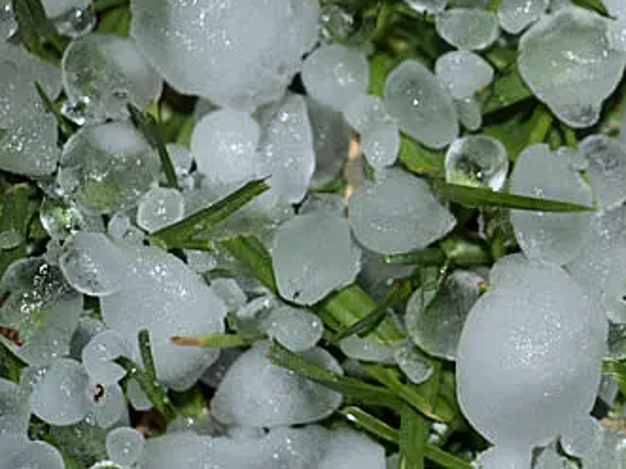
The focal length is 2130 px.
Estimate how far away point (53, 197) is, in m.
0.289
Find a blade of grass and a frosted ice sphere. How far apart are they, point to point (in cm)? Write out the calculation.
Blade of grass: at (504, 199), depth ≈ 28.0 cm
Frosted ice sphere: at (222, 12), depth ≈ 28.4 cm
Gap across the image ≈ 4.5 cm
Depth gap = 28.4 - 28.0 = 0.4 cm
Distance = √(gap across the image² + depth gap²) = √(4.5² + 0.4²) = 4.5 cm
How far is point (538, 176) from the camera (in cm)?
28.5
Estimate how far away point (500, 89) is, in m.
0.294
